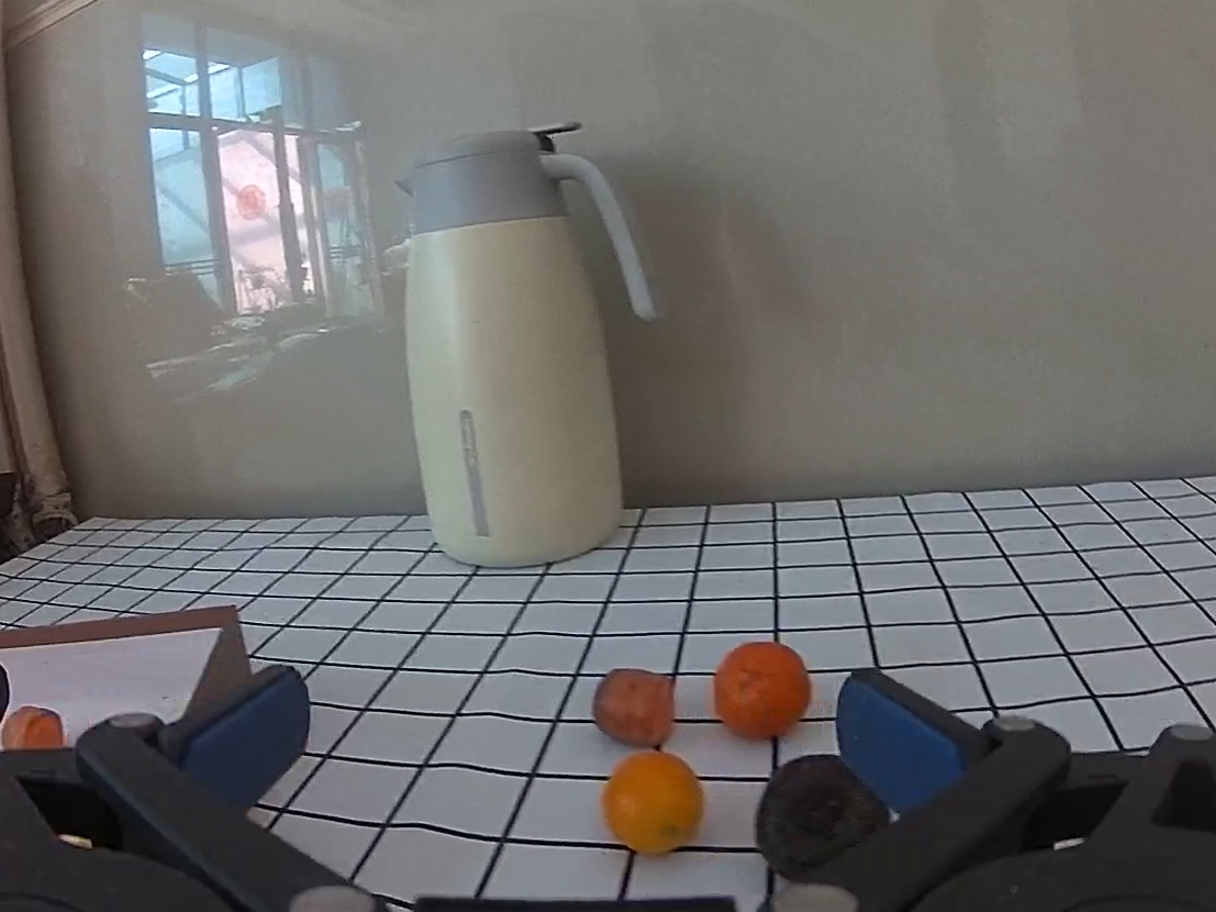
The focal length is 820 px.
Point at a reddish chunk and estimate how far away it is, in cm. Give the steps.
Position in the image: (636, 704)
Edge pixels: (592, 709), (675, 709)
Span in pixels = 675 − 592 = 83 px
Actual span ≈ 3.3 cm
Depth = focal length × actual span / span in pixels = 820 × 3.3 / 83 = 32.6 cm
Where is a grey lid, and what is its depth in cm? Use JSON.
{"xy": [481, 185], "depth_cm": 46.9}
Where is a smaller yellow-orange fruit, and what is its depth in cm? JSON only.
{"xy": [653, 801], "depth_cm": 24.9}
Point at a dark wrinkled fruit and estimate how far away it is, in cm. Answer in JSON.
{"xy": [820, 814], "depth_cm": 22.6}
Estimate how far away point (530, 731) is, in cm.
34.1
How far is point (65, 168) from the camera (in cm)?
68.2
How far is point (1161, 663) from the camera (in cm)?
30.0
